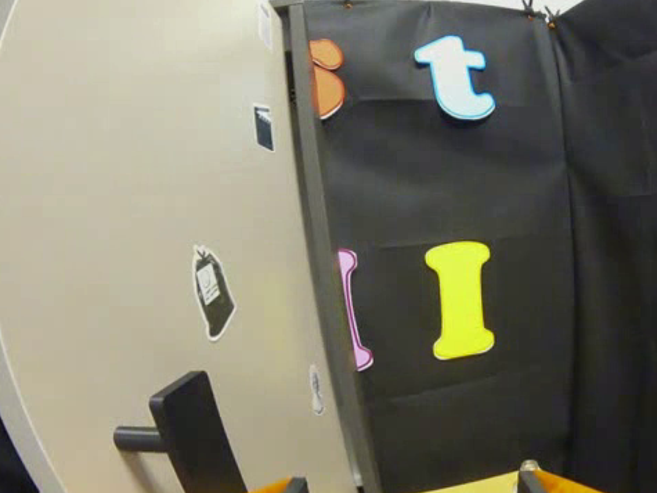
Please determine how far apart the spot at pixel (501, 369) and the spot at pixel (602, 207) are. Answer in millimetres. 552
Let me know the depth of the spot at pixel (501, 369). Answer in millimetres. 1058
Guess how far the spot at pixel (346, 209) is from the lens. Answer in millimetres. 1065
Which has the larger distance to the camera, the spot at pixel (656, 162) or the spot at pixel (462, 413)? spot at pixel (462, 413)
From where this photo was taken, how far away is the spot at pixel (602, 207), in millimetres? 999
